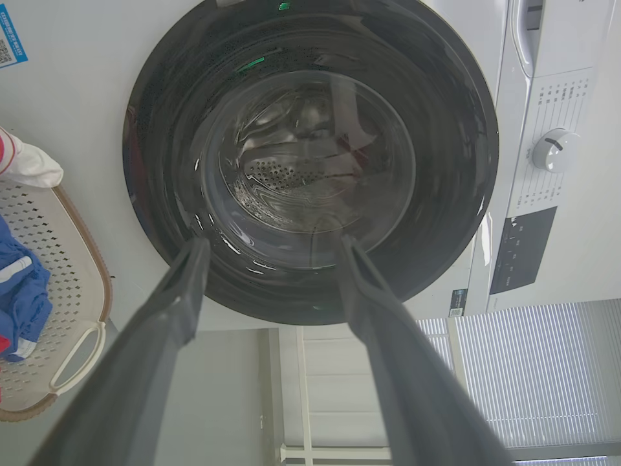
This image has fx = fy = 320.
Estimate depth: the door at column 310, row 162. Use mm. Maybe 488 millimeters.
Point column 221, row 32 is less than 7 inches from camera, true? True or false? False.
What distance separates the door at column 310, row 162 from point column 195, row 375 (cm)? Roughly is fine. Roughly 84 centimeters.
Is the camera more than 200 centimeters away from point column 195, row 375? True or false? False.
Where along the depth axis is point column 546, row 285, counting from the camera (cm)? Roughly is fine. It's 60 centimeters away.
